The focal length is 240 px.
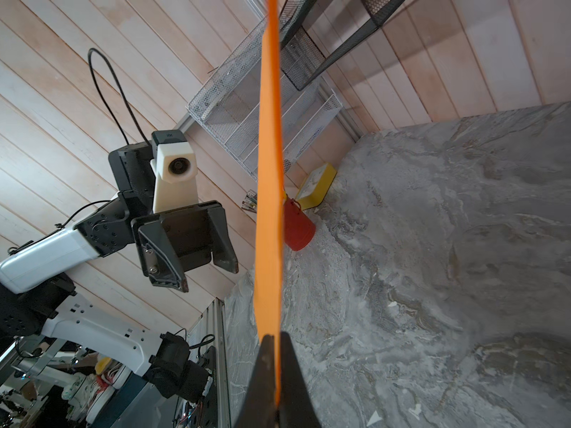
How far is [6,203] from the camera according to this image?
0.61 m

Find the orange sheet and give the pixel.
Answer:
(269, 186)

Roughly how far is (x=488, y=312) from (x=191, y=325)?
832 millimetres

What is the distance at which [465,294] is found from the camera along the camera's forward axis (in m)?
0.29

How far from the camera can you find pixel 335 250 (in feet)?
1.75

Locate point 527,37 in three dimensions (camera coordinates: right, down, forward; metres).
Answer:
(0.359, -0.245, 0.366)

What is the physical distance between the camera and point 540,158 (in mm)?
332

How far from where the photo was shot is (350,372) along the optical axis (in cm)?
33.6

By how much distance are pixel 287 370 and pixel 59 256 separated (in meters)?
0.44

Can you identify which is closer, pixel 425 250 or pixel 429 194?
pixel 425 250

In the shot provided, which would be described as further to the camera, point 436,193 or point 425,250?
point 436,193

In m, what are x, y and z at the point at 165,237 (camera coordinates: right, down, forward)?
(-0.122, 0.022, 0.238)

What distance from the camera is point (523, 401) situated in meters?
0.21

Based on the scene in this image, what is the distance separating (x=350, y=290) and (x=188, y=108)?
0.52 meters

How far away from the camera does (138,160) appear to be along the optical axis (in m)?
0.30

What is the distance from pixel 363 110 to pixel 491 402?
27.36 inches

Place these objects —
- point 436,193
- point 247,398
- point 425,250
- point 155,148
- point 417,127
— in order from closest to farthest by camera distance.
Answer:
point 247,398
point 155,148
point 425,250
point 436,193
point 417,127

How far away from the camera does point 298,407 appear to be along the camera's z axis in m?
0.06
